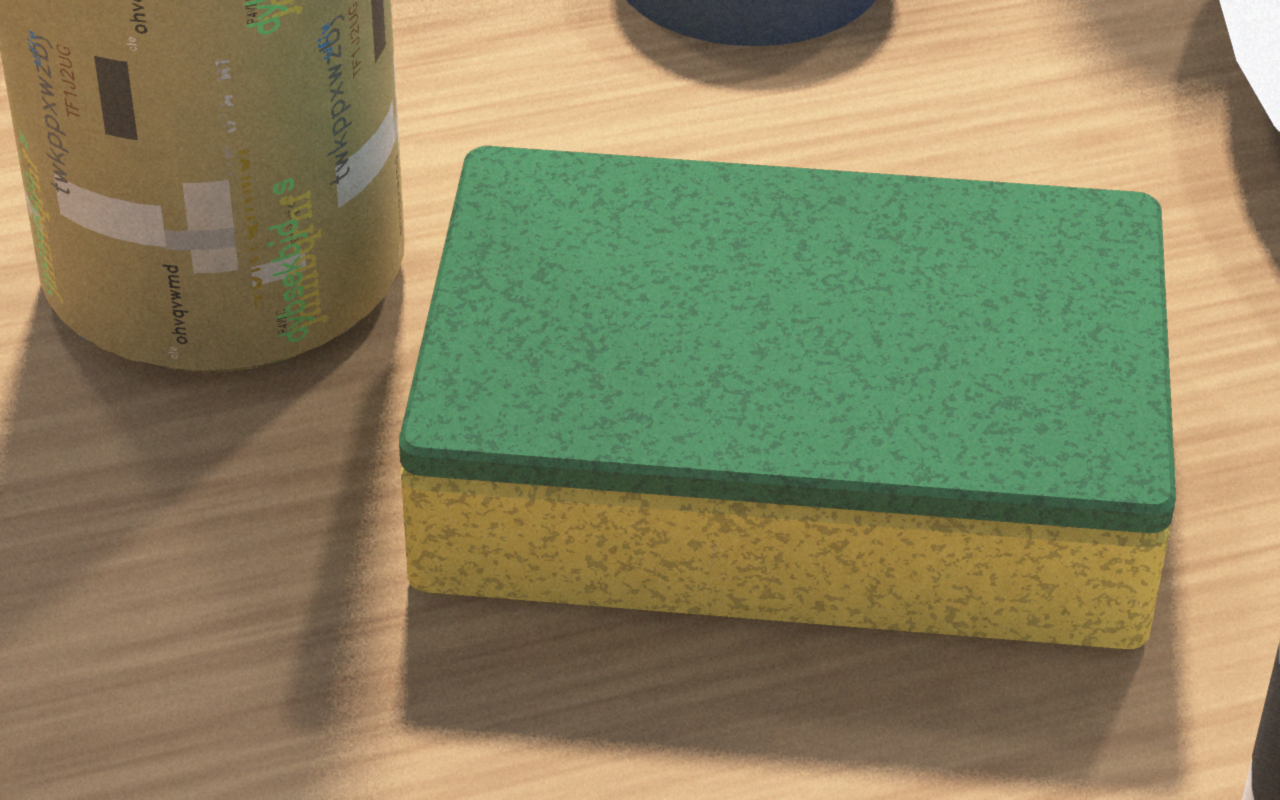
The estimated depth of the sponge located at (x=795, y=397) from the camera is 433 millimetres.
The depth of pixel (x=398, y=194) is 486 millimetres.
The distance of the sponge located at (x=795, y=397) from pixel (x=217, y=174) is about 96 millimetres.
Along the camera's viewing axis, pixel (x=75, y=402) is 477 millimetres out.
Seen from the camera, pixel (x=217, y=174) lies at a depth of 447 millimetres.
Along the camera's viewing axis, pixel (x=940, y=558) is 428 millimetres out.
